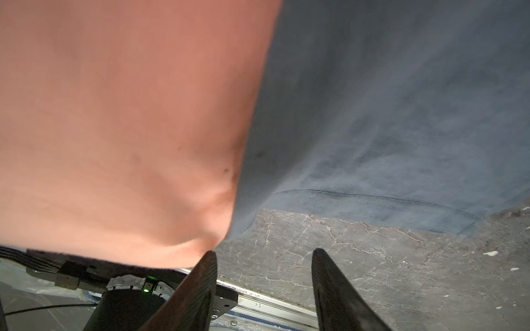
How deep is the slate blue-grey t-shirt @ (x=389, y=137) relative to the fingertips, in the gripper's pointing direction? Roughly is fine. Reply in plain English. Depth-wise, along the approach, the slate blue-grey t-shirt @ (x=389, y=137) lies in front of the fingers by 4 centimeters.
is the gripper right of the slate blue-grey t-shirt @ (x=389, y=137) no
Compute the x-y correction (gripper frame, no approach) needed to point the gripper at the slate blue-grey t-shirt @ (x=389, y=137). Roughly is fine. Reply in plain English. To center the slate blue-grey t-shirt @ (x=389, y=137) on the tool axis, the gripper moves 7 centimeters to the right and 5 centimeters up.
